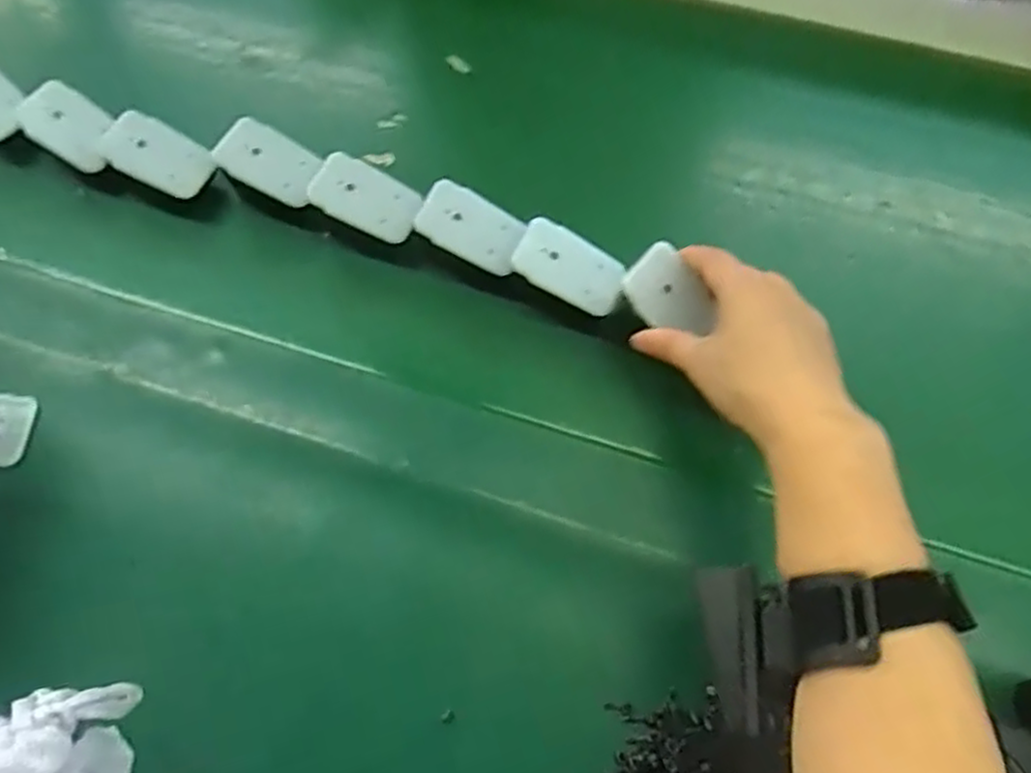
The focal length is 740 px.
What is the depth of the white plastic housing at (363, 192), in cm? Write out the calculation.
Opposite edges: (312, 178), (412, 228)
True span ≈ 7.3 cm
Span in the image = √((412 - 312)² + (228 - 178)²) = 112 px
Distance = focal length · true span / span in the image = 740 · 7.3 / 112 = 48.2 cm
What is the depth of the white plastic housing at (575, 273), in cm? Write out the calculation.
Opposite edges: (519, 241), (621, 294)
True span ≈ 7.1 cm
Span in the image = √((621 - 519)² + (294 - 241)²) = 115 px
Distance = focal length · true span / span in the image = 740 · 7.1 / 115 = 45.7 cm
